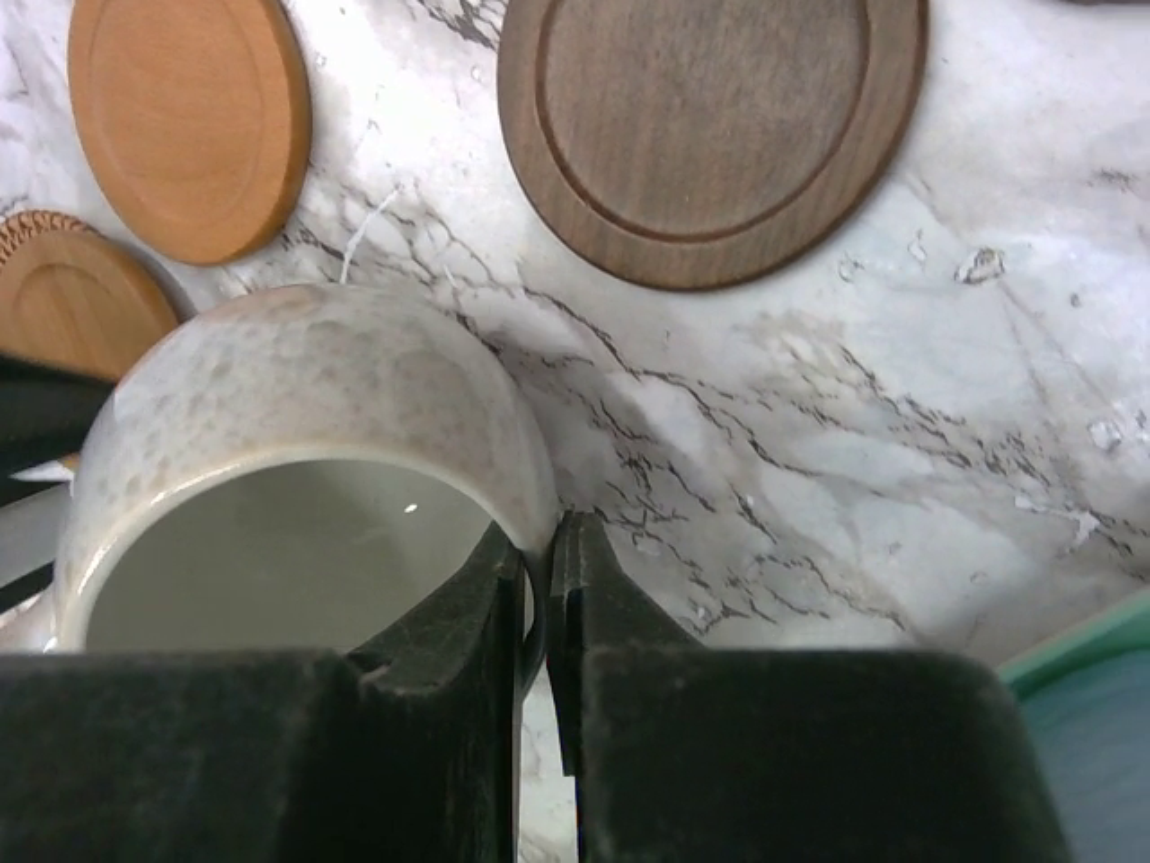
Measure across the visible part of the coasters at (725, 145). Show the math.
Actual span ≈ 8.5 cm
Edge pixels: (505, 145), (899, 145)
Span in the image = 899 − 505 = 394 px
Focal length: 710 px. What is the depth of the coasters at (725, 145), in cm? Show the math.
Depth = focal length × actual span / span in the image = 710 × 8.5 / 394 = 15.3 cm
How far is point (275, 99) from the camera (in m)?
0.187
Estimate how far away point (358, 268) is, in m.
0.200
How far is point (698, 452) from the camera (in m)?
0.175
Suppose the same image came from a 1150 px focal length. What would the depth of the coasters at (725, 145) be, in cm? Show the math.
Depth = focal length × actual span / span in the image = 1150 × 8.5 / 394 = 24.8 cm
